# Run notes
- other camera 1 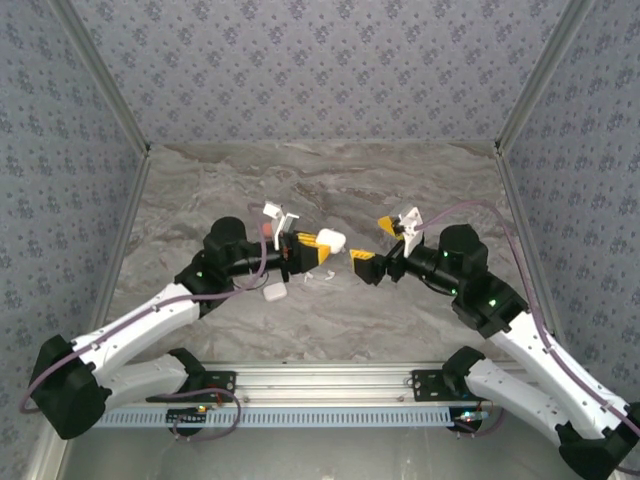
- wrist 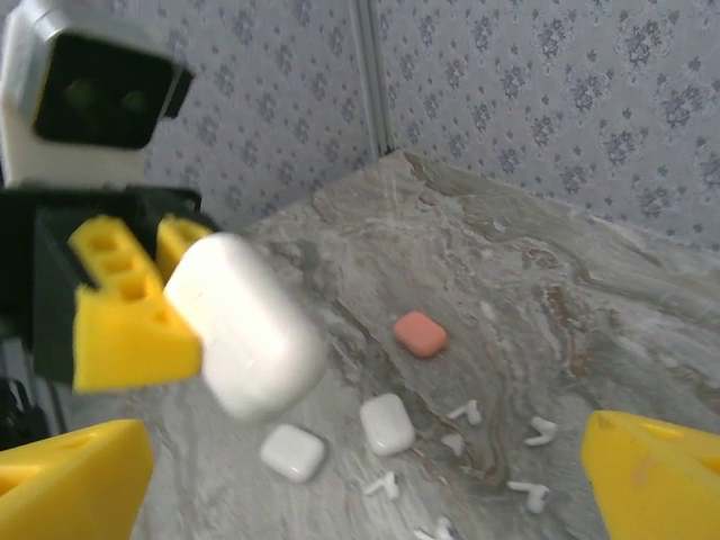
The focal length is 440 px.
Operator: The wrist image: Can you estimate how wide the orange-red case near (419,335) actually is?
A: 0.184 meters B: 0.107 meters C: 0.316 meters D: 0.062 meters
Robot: D
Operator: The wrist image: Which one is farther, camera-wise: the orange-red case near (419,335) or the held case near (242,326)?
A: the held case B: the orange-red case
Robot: B
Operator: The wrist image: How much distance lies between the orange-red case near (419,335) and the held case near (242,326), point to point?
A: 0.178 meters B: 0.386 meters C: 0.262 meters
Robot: B
